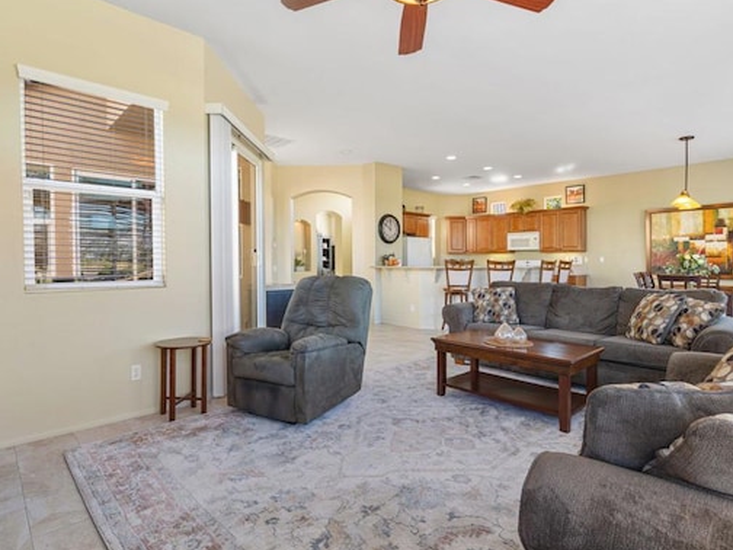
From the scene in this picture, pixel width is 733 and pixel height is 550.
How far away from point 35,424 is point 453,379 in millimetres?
2998

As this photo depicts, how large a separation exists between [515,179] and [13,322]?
816cm

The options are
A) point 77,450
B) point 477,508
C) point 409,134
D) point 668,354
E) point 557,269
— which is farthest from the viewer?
point 557,269

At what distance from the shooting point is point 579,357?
9.63ft

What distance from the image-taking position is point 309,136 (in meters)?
5.86

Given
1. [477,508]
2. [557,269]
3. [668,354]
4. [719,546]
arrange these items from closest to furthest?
[719,546] < [477,508] < [668,354] < [557,269]

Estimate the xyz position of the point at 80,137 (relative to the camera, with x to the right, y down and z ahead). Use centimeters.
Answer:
(-191, -92, 297)

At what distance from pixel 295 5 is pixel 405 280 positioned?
208 inches

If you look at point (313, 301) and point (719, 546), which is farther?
point (313, 301)

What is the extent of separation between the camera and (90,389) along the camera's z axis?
2983 mm

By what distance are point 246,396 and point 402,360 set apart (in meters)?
2.20

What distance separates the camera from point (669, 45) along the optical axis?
3461mm

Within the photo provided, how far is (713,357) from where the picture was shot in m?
2.16

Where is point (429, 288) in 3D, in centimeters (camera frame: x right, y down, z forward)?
(104, 23, 712)

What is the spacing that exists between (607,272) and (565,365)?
249 inches

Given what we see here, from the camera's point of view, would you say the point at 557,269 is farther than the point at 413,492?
Yes

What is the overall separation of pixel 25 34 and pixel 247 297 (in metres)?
2.53

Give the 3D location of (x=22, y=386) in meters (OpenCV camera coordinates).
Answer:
(-2.14, 0.69, 2.73)

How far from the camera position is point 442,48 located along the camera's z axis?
358 cm

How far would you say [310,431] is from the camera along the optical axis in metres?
2.85

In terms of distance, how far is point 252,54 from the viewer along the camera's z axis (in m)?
3.72

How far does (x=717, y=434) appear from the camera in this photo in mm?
851

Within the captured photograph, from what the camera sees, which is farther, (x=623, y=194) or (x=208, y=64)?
(x=623, y=194)
